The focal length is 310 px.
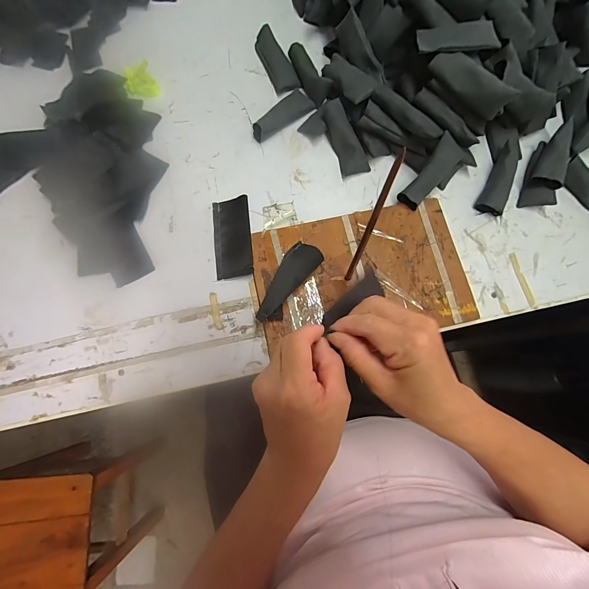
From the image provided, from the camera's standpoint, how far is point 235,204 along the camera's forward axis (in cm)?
44.2

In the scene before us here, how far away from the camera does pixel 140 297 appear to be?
0.415 m

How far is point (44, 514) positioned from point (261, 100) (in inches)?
34.20

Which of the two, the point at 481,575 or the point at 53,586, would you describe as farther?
the point at 53,586

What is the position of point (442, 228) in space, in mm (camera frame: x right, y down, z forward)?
(203, -91, 429)

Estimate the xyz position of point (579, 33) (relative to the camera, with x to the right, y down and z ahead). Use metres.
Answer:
(0.407, -0.374, 0.448)

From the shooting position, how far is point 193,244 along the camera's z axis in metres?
0.435

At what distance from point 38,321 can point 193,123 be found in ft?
1.167

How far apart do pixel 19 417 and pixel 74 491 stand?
36.3 centimetres

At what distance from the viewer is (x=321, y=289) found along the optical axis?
1.341 ft

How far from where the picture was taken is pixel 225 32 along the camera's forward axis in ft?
1.735

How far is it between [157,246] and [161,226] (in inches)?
1.14

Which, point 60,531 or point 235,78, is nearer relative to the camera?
point 235,78

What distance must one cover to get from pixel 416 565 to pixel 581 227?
479 mm

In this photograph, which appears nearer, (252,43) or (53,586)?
(252,43)

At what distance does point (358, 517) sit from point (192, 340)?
0.263 meters

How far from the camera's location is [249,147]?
1.548 feet

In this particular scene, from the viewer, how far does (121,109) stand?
47.2 cm

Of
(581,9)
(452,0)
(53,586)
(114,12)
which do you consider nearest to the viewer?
(452,0)

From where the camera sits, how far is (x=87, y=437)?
1.128 m

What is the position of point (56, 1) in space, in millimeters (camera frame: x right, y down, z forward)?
(-395, -486, 520)

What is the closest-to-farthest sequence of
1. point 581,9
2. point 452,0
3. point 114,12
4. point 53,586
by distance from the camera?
point 452,0
point 581,9
point 114,12
point 53,586

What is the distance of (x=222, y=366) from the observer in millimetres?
392
